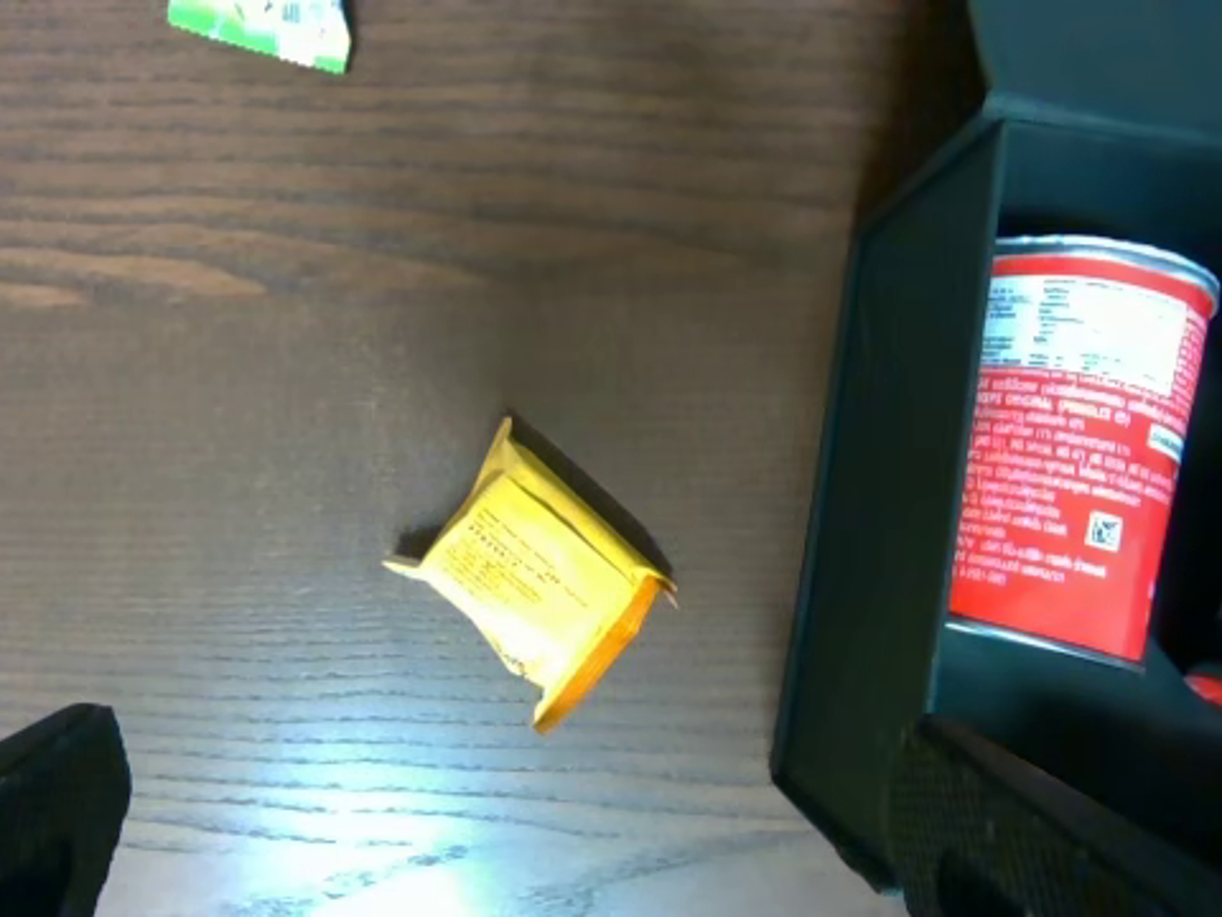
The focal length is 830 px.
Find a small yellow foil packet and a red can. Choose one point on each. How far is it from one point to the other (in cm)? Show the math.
Small yellow foil packet: at (530, 564), depth ≈ 24.0 cm
Red can: at (1101, 306), depth ≈ 20.1 cm
Gap across the image ≈ 15.4 cm
Depth gap = 24.0 - 20.1 = 3.9 cm
Distance = √(gap across the image² + depth gap²) = √(15.4² + 3.9²) = 15.9 cm
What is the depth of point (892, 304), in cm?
23.8
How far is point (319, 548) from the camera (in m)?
0.269
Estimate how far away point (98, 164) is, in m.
0.281
